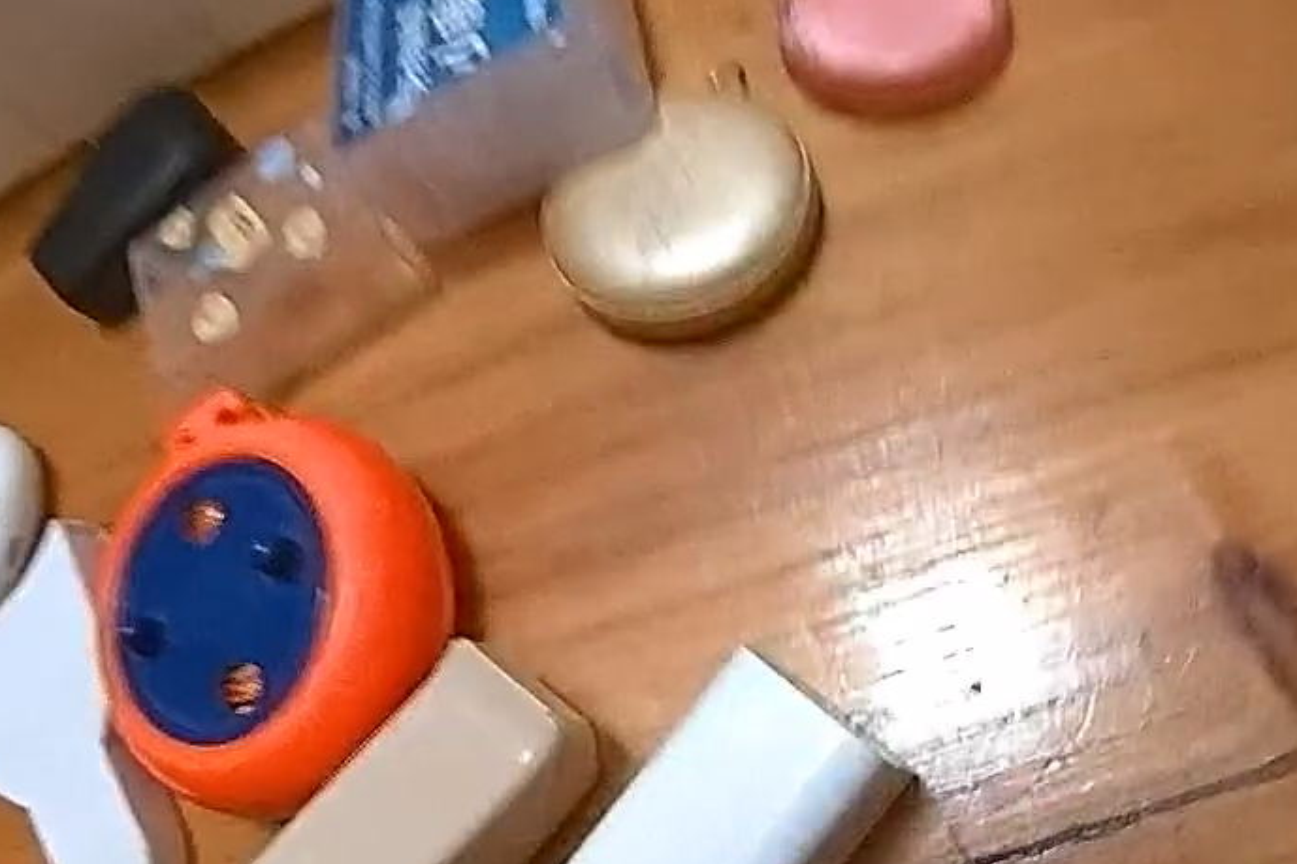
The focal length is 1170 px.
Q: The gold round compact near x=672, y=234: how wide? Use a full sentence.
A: The gold round compact near x=672, y=234 is roughly 5.0 centimetres across.
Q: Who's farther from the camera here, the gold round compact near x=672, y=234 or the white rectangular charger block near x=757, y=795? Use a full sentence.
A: From the camera's viewpoint, the farther of the gold round compact near x=672, y=234 and the white rectangular charger block near x=757, y=795 is the gold round compact.
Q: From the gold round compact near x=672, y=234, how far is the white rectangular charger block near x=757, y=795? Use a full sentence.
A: In the real scene, the gold round compact near x=672, y=234 and the white rectangular charger block near x=757, y=795 are separated by 10.7 centimetres, point to point.
